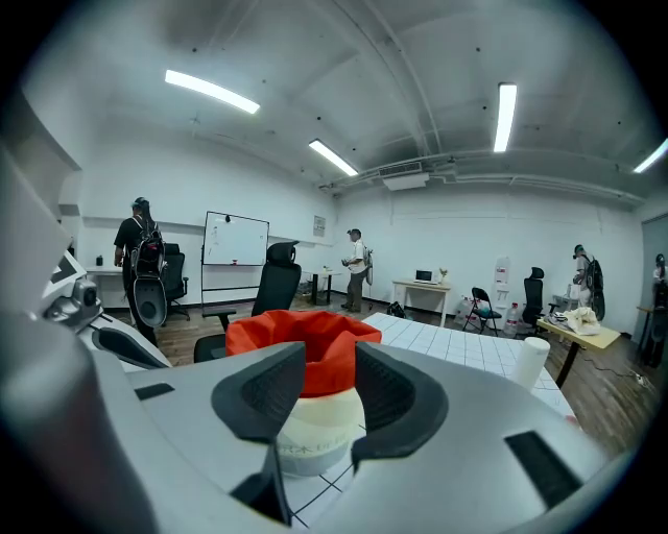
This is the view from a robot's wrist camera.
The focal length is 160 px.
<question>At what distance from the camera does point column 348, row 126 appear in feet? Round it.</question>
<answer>About 8 feet from the camera.</answer>
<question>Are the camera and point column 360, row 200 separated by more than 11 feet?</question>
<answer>yep</answer>
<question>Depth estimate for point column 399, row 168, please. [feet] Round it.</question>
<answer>The camera is 9 feet from point column 399, row 168.</answer>
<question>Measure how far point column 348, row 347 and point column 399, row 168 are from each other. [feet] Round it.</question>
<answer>About 12 feet.</answer>
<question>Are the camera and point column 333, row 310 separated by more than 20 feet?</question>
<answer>nope</answer>
